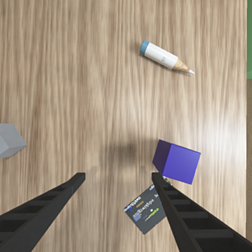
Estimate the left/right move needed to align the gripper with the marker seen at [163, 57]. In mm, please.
Estimate: 62 millimetres right.
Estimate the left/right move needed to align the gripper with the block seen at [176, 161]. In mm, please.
Estimate: 65 millimetres right.
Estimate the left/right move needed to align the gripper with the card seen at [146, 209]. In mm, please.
Estimate: 38 millimetres right.
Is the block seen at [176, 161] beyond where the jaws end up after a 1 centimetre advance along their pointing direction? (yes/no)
Yes.
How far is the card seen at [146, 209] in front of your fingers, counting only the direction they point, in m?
0.075 metres forward.
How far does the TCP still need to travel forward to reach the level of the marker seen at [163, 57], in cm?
The marker seen at [163, 57]: 6.3 centimetres.
